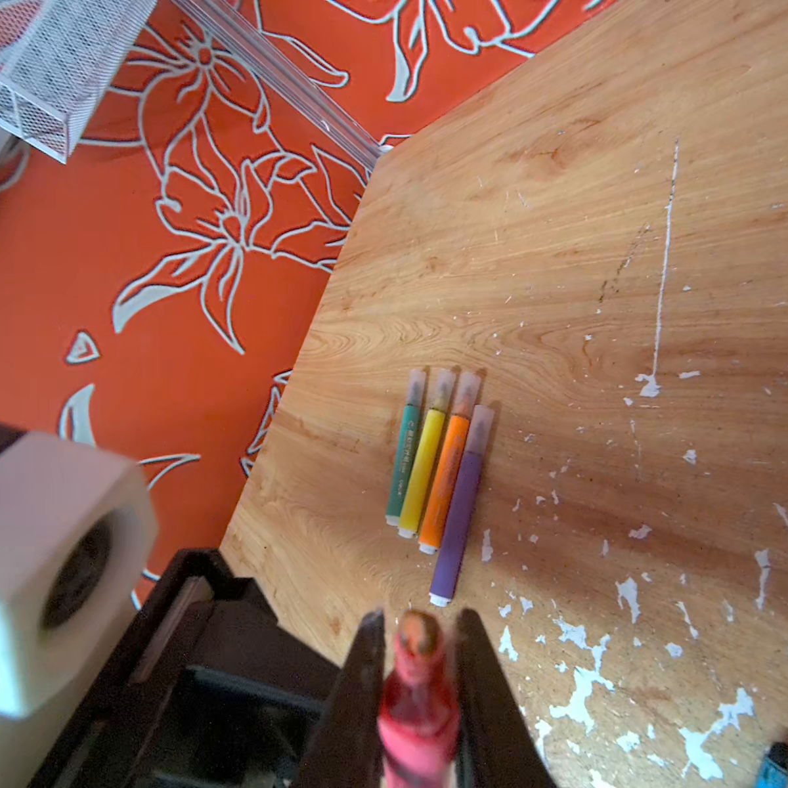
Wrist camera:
Prompt: Give the along-axis distance from the fingertip plane to the orange pen near <467, 387>. Roughly is fine. Don't use digits.
Response: Twenty-six centimetres.

Prompt: Which is closest to the gripper fingers — the pink pen near <419, 715> or the yellow pen near <433, 425>?
Response: The pink pen.

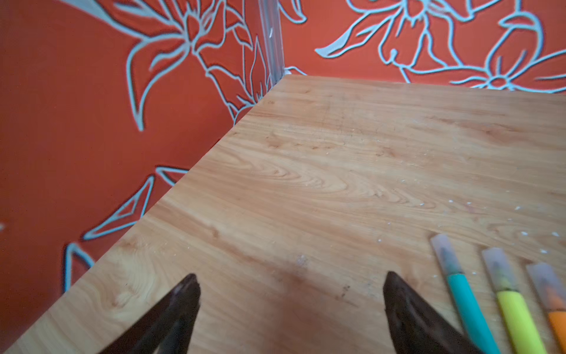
Prompt: Give the along-axis distance from the fingertip plane to the blue pen near <474, 322>. Roughly is fine. Don't use digits.
Response: Two centimetres.

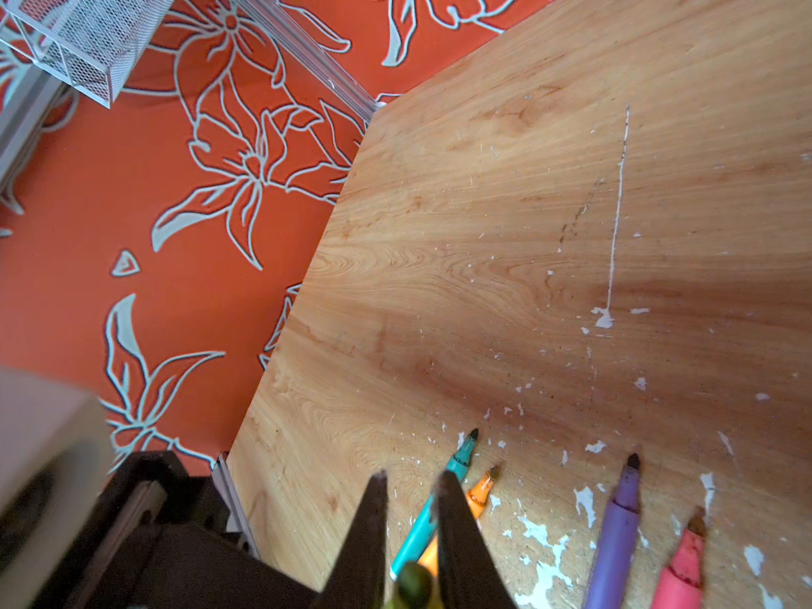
Prompt: Give the along-axis distance from the fingertip plane to the green pen near <419, 536>. Roughly is fine. Don't use digits.
Response: Nine centimetres.

